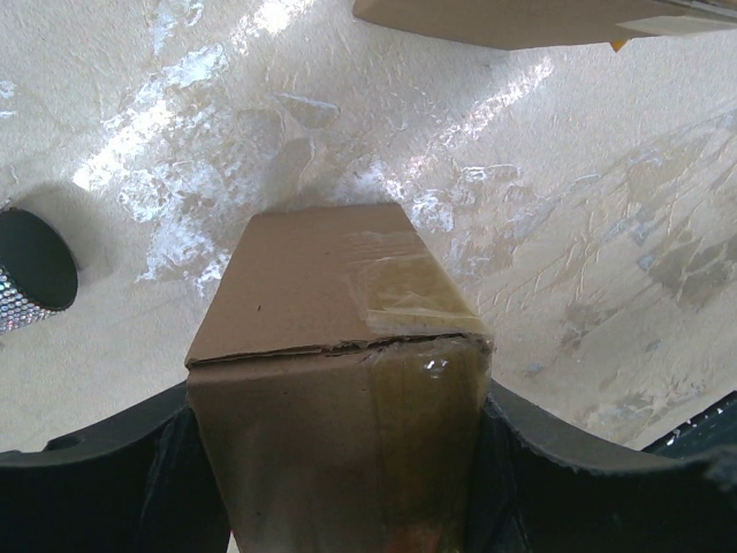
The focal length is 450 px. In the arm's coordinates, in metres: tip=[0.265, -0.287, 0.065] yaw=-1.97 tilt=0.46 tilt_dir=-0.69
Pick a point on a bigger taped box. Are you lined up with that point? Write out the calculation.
Bigger taped box: at (339, 362)
Spot straight below the gripper: (351, 354)
Offset right in the picture ≈ -0.007 m
Offset up in the picture ≈ 0.033 m
Picture right, in the arm's axes = (cos(yaw), sin(yaw)) = (cos(-1.97), sin(-1.97)) = (-0.389, -0.921)
Picture up, in the arm's axes = (-sin(yaw), cos(yaw)) = (0.921, -0.389)
Move = offset right * picture right + offset up * picture up = -0.007 * (-0.389, -0.921) + 0.033 * (0.921, -0.389) = (0.033, -0.006) m
New position = tip + move = (0.265, -0.287) + (0.033, -0.006) = (0.298, -0.293) m
Length of the move = sqrt(0.033^2 + (-0.006)^2) = 0.034 m
Lined up (within 0.02 m)? 0.034 >= 0.02, so no
